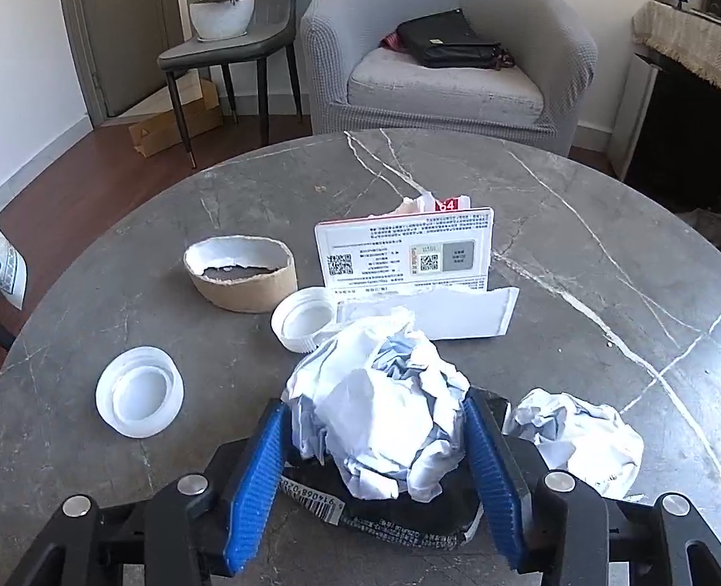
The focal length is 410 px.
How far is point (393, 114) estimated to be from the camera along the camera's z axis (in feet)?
3.036

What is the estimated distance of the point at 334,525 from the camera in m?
0.124

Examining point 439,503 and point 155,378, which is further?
point 155,378

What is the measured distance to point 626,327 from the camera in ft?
0.579

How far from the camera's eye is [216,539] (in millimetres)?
64

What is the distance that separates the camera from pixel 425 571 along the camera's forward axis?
111 millimetres

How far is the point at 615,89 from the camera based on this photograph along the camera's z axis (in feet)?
3.988

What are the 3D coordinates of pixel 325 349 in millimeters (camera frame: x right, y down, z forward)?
(-10, 16, 119)

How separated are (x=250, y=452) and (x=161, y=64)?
4.580 feet

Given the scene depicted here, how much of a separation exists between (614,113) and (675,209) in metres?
0.451

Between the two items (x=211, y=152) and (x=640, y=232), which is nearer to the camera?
(x=640, y=232)

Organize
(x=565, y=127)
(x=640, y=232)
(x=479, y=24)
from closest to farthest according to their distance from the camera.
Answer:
(x=640, y=232) → (x=565, y=127) → (x=479, y=24)

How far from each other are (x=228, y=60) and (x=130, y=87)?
4.749 ft

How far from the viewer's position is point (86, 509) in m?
0.062

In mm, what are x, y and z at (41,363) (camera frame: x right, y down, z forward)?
(-171, 37, 169)

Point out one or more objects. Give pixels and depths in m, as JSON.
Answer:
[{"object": "crumpled paper", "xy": [380, 415], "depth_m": 0.103}]

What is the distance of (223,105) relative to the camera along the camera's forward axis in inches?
63.26

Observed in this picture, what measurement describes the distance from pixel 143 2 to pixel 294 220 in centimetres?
262.2
